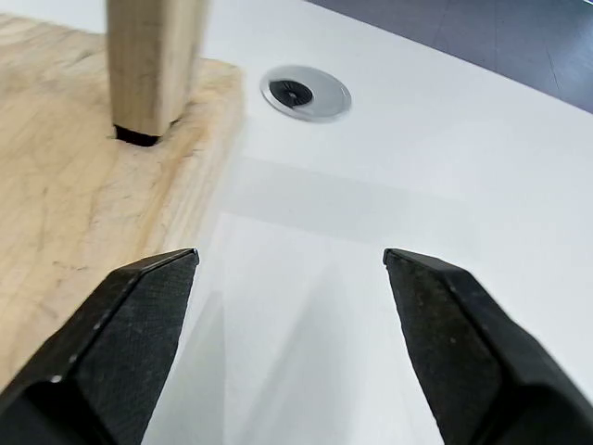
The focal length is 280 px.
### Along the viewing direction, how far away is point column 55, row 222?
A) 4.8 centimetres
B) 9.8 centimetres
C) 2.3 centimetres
B

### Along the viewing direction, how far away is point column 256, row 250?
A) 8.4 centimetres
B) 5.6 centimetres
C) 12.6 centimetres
C

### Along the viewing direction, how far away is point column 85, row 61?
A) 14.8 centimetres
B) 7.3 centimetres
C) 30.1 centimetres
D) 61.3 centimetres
A

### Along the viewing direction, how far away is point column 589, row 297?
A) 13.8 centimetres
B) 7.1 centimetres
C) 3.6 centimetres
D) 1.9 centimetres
A

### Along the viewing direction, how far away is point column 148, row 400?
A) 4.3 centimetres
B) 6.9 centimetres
B

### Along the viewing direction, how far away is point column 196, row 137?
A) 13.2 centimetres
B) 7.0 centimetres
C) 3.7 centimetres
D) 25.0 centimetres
A

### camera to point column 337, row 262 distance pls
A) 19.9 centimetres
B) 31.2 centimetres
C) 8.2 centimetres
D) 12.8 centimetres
D

